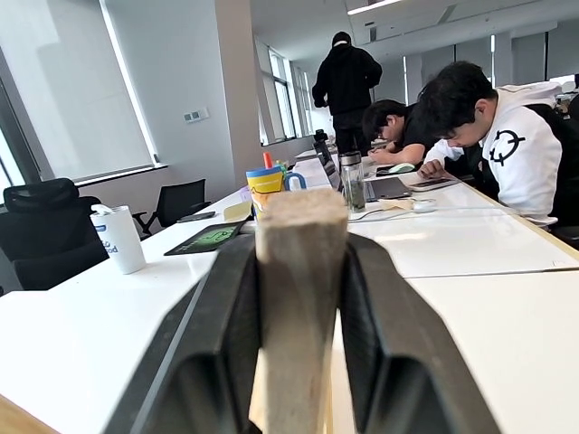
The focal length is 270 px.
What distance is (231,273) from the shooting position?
0.219 ft

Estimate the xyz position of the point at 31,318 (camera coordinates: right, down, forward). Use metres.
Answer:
(-0.552, 0.185, 0.572)

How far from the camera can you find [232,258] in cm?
7.2

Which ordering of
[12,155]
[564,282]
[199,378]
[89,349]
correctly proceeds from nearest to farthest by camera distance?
1. [199,378]
2. [564,282]
3. [89,349]
4. [12,155]

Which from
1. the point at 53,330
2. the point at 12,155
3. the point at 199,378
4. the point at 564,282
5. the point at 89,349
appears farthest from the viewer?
the point at 12,155

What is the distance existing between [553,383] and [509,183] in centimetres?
67.7

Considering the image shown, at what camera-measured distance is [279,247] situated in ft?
0.24

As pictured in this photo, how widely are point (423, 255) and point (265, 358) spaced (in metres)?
0.50

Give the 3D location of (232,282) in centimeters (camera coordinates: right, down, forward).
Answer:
(-1.5, 1.2, 6.5)

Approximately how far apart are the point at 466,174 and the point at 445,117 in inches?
12.30

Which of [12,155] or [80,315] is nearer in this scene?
[80,315]

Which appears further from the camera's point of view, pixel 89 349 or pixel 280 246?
pixel 89 349

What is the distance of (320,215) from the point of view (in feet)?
0.24

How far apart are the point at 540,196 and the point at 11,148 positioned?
2.48 metres

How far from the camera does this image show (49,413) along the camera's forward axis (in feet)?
1.05

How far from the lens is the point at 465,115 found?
2.590 feet

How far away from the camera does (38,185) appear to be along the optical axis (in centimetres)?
148.6

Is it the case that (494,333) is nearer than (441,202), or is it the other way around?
(494,333)

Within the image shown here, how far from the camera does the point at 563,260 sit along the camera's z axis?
1.359ft

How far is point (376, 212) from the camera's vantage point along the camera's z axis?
81.4cm

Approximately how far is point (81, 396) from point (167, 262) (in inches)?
17.04

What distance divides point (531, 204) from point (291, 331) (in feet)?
2.95

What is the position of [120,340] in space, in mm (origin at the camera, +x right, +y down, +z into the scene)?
(-277, 175, 438)
